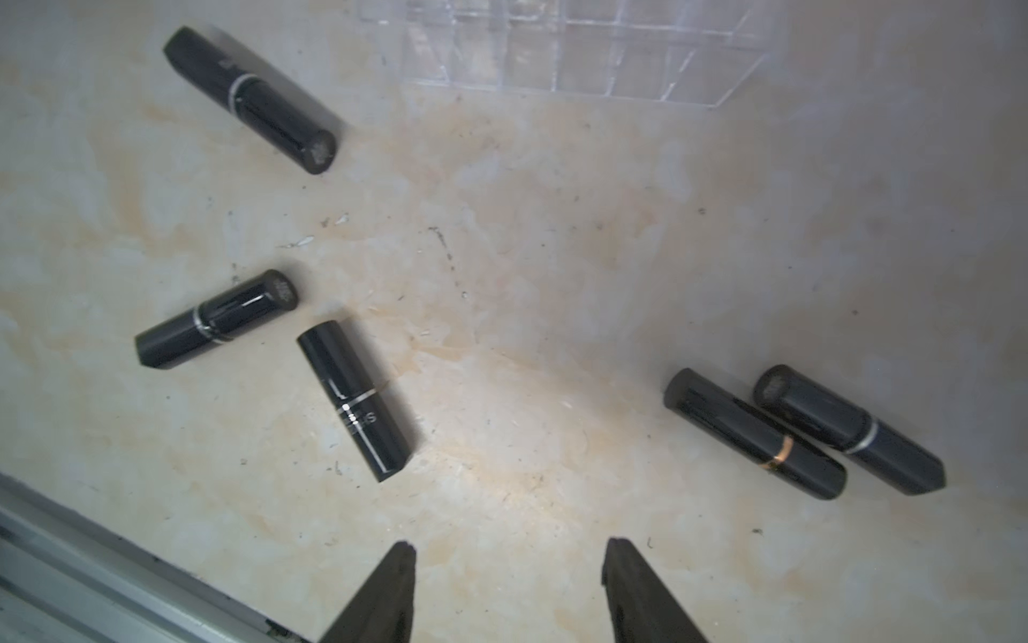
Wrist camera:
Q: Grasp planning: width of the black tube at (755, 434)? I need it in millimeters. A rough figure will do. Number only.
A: 19
